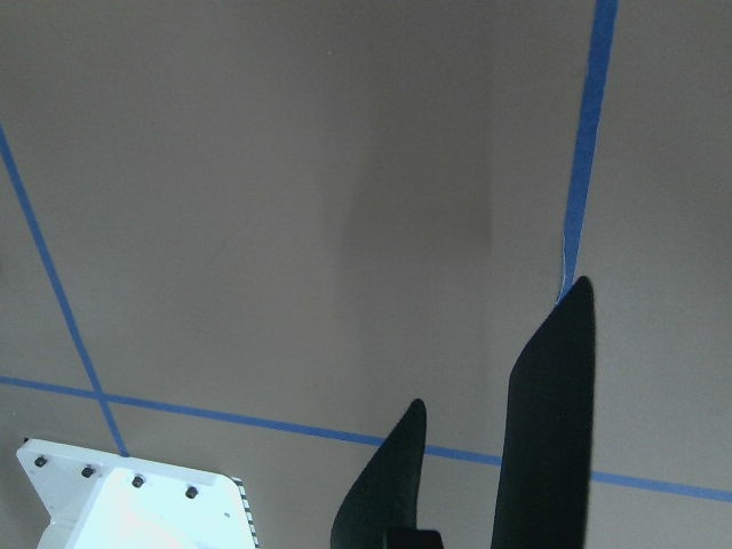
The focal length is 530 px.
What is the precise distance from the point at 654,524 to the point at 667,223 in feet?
0.828

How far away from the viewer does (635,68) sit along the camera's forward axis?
0.831 ft

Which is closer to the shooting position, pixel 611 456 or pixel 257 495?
pixel 611 456

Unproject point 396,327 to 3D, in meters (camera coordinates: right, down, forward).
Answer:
(0.021, 0.038, 0.369)

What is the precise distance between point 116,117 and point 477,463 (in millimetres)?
362

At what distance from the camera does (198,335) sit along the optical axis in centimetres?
42.5

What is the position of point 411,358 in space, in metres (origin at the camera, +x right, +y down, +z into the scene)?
(0.032, 0.062, 0.379)

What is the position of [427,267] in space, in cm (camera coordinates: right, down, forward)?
(3.9, -0.4, 33.8)

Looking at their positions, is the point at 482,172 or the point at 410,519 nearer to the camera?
the point at 410,519

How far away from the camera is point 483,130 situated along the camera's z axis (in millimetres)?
286

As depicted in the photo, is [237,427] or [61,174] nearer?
[61,174]

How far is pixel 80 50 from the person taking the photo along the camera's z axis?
32.4 cm

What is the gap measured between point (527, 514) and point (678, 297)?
0.704ft

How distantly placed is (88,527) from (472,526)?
0.356 metres

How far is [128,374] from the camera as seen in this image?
47.3 cm

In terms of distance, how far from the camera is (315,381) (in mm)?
417

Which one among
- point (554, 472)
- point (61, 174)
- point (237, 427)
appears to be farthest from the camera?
point (237, 427)

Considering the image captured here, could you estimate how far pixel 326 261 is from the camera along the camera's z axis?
356mm

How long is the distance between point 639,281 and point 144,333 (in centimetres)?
37.2

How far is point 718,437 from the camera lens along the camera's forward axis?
347 millimetres

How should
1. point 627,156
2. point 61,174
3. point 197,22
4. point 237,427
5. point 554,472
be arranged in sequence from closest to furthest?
point 554,472
point 627,156
point 197,22
point 61,174
point 237,427

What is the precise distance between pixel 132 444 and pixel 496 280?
1.337 ft

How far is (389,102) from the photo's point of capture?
11.48 inches
